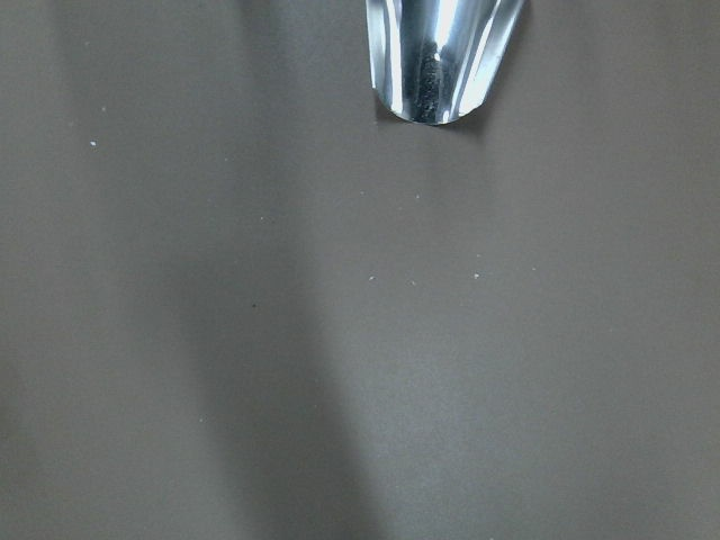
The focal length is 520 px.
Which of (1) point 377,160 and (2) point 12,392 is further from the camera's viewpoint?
(2) point 12,392

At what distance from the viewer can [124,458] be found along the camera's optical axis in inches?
13.90

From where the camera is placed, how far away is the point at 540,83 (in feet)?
1.057

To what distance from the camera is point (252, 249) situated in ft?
1.109

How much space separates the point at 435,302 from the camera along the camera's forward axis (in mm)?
336

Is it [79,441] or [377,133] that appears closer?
[377,133]

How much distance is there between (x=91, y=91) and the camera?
0.334m

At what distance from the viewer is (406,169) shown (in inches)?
12.98

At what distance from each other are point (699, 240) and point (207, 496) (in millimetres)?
362

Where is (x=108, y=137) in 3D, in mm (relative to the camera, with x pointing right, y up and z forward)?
(-163, 84, 335)

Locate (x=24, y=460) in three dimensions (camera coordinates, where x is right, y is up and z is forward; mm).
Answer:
(-232, -132, 356)

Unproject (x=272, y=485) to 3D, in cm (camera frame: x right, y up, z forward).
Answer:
(-6.0, -14.7, 35.1)

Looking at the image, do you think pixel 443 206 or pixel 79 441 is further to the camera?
pixel 79 441

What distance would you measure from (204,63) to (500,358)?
0.267 meters

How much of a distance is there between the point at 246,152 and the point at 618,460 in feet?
1.030

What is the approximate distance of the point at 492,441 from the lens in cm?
34.3

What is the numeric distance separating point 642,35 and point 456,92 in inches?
4.82

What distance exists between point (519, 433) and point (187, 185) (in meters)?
0.270

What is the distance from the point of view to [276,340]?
13.48 inches

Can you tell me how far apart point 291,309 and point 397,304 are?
0.069 metres

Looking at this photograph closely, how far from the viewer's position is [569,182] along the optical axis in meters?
0.326
